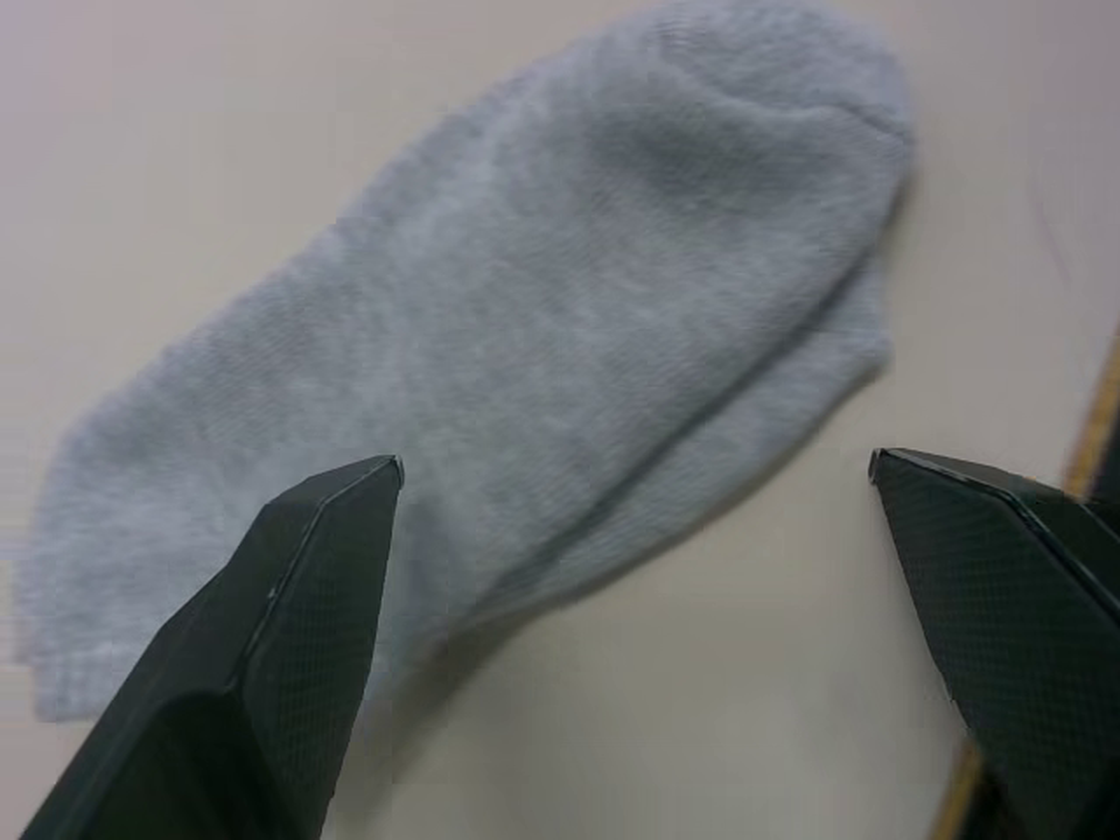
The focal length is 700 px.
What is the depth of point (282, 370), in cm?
11.8
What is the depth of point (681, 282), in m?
0.11
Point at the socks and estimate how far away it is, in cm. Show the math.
Pixel: (506, 352)
Edges: (35, 682), (909, 99)
Size in the image = √((909 - 35)² + (682 - 99)²) = 1051 px
Real size ≈ 16.9 cm
Depth = focal length × real size / size in the image = 700 × 16.9 / 1051 = 11.3 cm
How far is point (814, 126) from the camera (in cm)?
10.1
